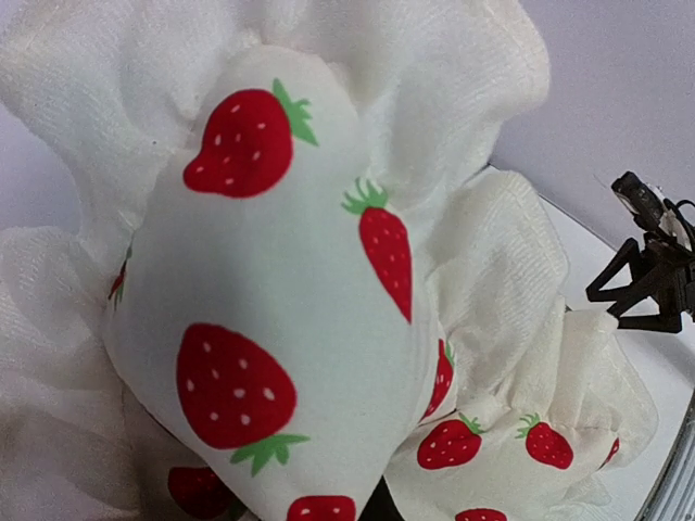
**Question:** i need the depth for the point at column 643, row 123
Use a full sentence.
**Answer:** The camera is separated from the point at column 643, row 123 by 52.7 centimeters.

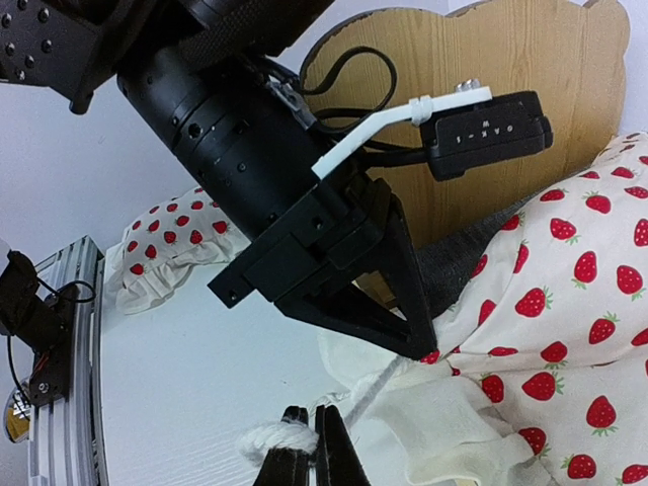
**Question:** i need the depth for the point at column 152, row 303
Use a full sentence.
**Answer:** The camera is separated from the point at column 152, row 303 by 40.3 centimeters.

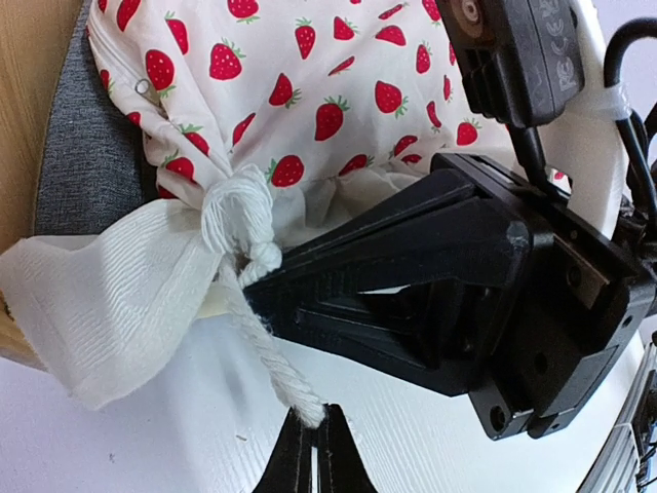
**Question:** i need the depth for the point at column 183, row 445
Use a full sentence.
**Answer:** The camera is separated from the point at column 183, row 445 by 16.3 centimeters.

